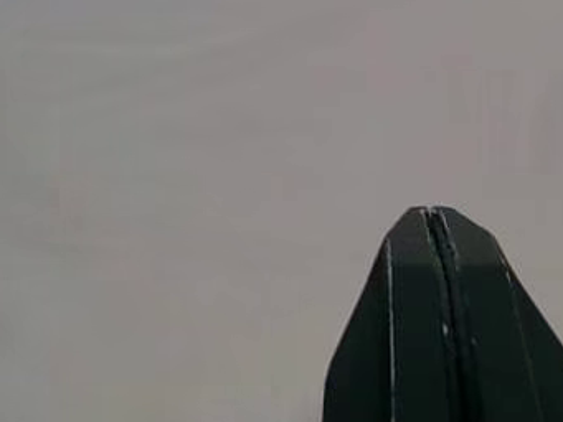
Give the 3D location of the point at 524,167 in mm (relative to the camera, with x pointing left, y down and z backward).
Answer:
(-192, -34, -513)

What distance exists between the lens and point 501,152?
0.525 metres

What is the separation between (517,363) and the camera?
2.79 inches

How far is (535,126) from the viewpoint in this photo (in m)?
0.539

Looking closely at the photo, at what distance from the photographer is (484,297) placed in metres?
0.079

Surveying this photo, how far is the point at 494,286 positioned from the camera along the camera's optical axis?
8.0cm

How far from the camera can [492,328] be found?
7.5 centimetres

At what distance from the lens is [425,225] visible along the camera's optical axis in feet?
0.317

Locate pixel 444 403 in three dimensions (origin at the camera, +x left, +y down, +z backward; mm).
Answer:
(-17, 20, -69)

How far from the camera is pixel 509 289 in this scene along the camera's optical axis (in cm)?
7.9

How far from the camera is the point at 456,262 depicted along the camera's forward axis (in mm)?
84
